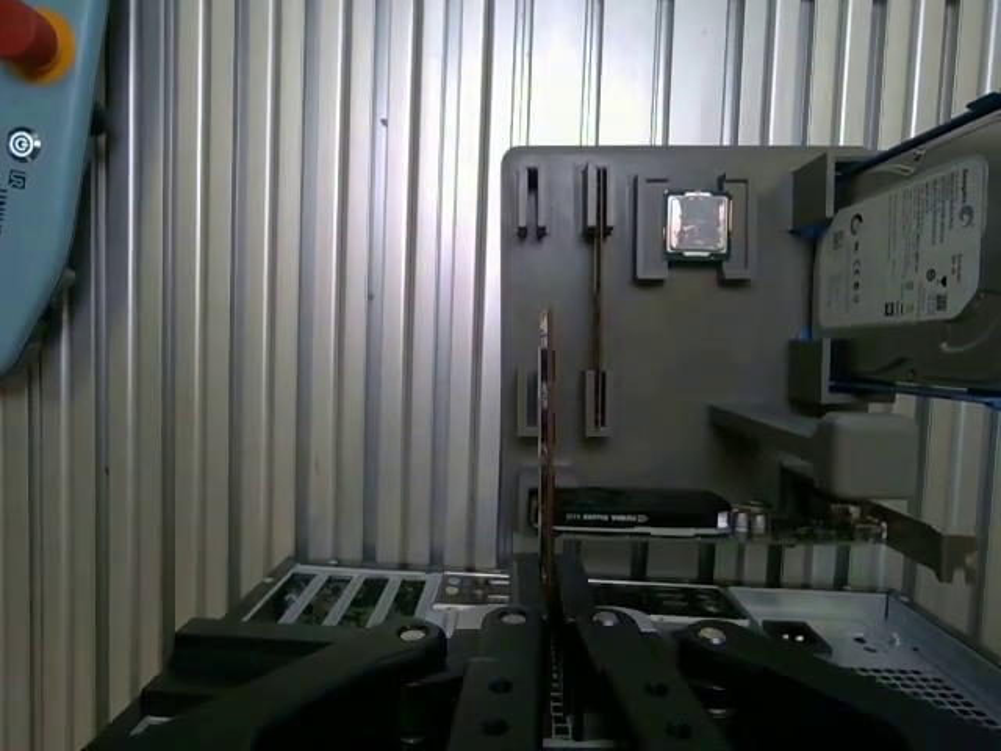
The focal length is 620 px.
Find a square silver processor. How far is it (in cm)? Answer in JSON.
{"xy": [696, 224], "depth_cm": 32.6}
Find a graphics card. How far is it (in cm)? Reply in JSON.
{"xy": [642, 510], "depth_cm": 27.7}
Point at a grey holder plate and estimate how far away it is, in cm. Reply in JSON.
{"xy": [657, 440], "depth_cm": 34.5}
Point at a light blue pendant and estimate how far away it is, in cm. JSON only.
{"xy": [39, 188], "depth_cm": 30.8}
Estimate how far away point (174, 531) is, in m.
0.357
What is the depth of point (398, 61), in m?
0.341
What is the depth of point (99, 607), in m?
0.359
